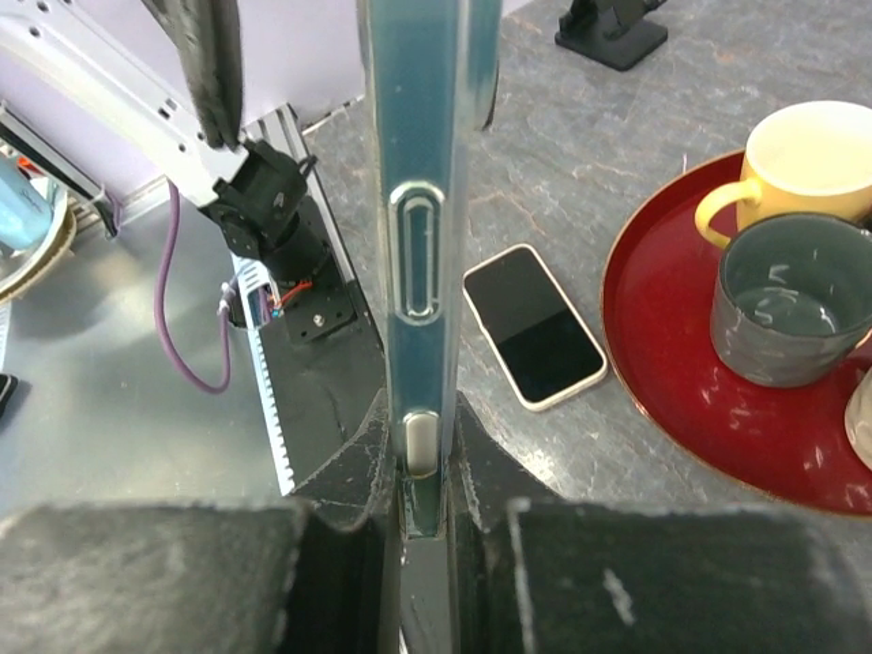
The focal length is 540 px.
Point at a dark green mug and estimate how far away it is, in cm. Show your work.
Location: (792, 312)
Endpoints: (791, 214), (791, 386)
Size in the image = 386 - 214 = 172 px
Real size ~ 11.3 cm
Depth = focal length * real size / size in the image = 540 * 11.3 / 172 = 35.5 cm
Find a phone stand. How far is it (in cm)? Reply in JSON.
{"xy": [613, 37], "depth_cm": 57.2}
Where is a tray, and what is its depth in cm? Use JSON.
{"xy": [777, 439], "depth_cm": 35.3}
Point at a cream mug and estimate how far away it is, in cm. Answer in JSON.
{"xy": [807, 162], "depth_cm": 36.1}
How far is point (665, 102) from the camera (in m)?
0.533
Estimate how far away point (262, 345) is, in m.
0.547
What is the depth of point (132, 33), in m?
0.627
